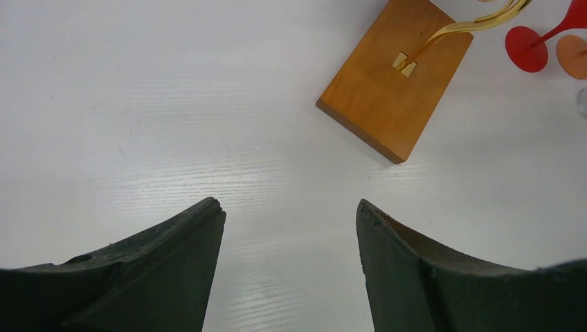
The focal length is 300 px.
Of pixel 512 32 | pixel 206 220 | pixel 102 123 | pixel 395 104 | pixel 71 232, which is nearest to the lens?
pixel 206 220

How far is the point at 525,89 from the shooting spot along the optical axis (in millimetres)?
426

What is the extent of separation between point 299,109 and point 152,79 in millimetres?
157

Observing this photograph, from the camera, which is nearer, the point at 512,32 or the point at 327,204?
the point at 327,204

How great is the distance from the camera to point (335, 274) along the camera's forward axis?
31.6 centimetres

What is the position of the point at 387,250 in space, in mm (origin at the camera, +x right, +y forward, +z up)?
(28, 93, -25)

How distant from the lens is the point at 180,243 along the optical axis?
0.321 feet

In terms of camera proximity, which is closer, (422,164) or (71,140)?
(71,140)

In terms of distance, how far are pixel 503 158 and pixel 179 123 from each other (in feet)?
1.328

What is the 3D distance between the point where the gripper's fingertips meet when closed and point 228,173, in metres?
0.173

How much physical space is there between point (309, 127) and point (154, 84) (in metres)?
0.170

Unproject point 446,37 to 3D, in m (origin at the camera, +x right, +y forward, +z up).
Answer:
(0.193, 0.385, 0.172)

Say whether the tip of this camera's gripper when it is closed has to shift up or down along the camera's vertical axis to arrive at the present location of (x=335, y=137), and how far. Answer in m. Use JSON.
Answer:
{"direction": "up", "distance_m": 0.053}

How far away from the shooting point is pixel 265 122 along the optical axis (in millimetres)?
329

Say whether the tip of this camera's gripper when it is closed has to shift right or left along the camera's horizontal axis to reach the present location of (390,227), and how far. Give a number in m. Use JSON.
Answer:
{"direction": "right", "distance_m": 0.036}

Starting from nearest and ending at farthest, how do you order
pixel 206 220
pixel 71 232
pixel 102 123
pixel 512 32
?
pixel 206 220 < pixel 71 232 < pixel 102 123 < pixel 512 32

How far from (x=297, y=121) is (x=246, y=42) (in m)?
0.108

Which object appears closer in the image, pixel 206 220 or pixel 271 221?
pixel 206 220

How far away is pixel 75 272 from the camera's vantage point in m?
0.055

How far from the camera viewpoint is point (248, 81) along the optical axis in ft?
1.090

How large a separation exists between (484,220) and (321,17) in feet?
1.057

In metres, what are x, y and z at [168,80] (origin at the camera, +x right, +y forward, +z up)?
(-0.135, 0.313, 0.093)

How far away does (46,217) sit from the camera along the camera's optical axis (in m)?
0.266

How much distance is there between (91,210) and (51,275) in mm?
274

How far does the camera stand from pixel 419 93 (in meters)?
0.358

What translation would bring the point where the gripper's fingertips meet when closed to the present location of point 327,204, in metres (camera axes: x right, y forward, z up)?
(0.037, 0.178, -0.021)

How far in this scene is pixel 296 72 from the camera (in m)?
0.348
